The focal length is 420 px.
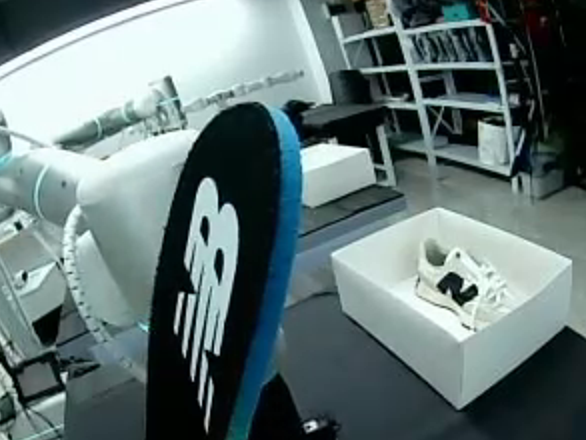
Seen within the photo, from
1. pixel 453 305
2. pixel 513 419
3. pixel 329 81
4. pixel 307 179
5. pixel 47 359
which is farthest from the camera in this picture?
pixel 329 81

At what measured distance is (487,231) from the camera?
798mm

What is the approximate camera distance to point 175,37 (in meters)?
4.305

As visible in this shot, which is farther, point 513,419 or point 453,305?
point 453,305

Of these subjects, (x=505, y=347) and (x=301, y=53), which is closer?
(x=505, y=347)

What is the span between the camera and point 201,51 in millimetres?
4427

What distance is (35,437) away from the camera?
1.533 metres

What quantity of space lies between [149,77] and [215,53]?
2.562 feet

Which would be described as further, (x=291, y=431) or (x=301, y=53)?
(x=301, y=53)

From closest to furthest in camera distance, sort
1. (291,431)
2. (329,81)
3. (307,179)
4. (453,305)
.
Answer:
(291,431) < (453,305) < (307,179) < (329,81)

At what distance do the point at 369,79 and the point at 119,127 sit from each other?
393.8 centimetres

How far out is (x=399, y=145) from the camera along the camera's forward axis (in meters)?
4.771

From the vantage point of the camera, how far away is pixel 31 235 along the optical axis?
3.762 m

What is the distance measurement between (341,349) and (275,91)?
4.357m

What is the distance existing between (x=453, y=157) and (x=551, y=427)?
12.356ft

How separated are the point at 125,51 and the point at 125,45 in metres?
0.073

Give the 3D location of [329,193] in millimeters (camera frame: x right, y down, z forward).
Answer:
(137, -105, 1598)

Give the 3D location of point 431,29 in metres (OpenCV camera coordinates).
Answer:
(1.268, -1.765, 3.375)

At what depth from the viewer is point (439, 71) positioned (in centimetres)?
405.0

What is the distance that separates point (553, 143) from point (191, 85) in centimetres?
360.2

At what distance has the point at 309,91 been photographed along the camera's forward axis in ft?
16.219

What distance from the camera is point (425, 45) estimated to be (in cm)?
361.9

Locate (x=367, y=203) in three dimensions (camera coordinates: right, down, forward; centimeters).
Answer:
(26.6, -6.8, 151.0)
